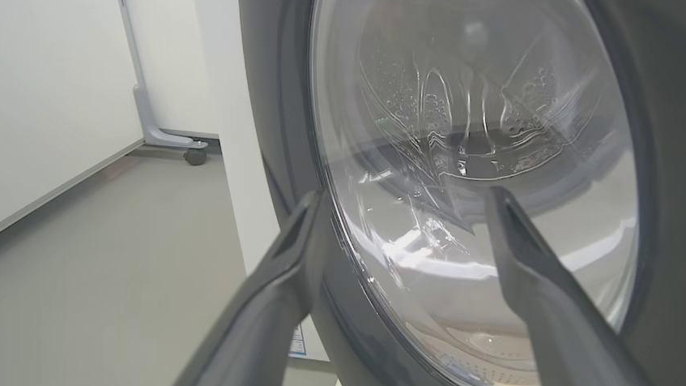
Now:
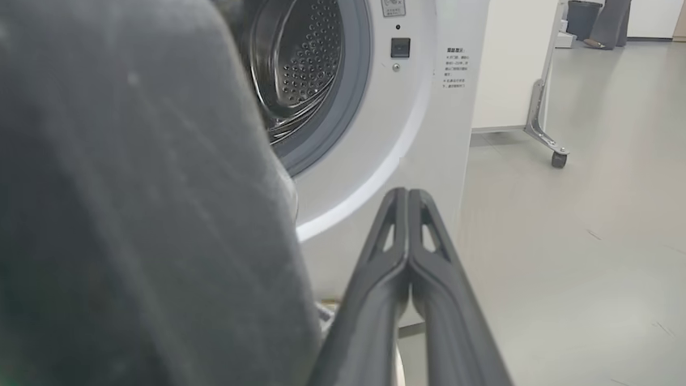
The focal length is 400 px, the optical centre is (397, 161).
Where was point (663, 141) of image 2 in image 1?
out of view
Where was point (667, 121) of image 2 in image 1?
out of view
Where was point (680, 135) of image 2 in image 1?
out of view
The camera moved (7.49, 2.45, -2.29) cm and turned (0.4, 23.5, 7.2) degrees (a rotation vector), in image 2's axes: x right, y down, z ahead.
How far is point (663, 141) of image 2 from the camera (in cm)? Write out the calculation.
Same point in image 1: out of view, so can't triangulate
Estimated depth ≈ 146.6 cm
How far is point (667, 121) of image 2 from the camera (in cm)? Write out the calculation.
Same point in image 1: out of view, so can't triangulate
Estimated depth ≈ 165.4 cm
